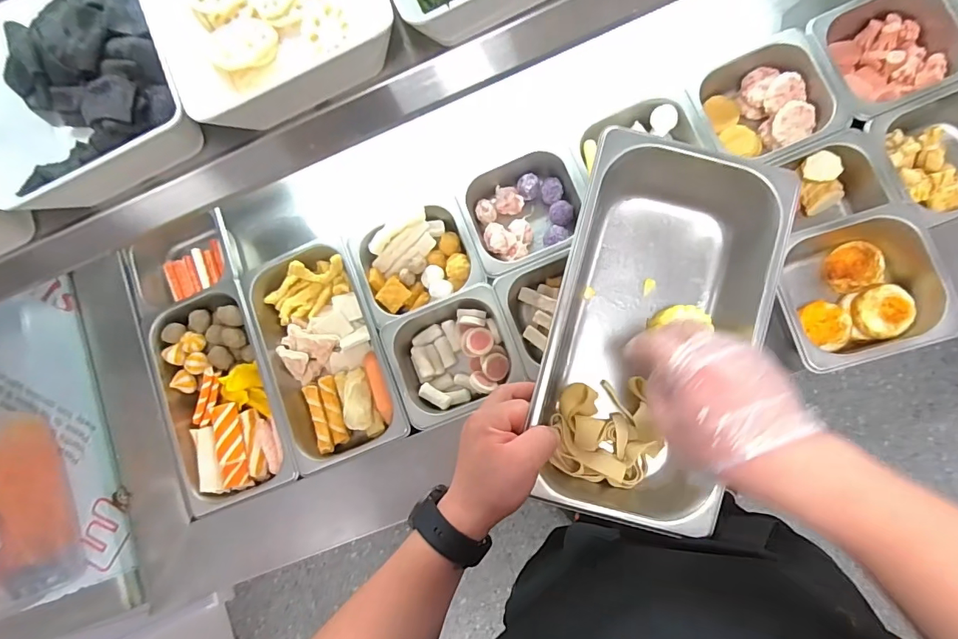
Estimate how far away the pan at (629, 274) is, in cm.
42.4
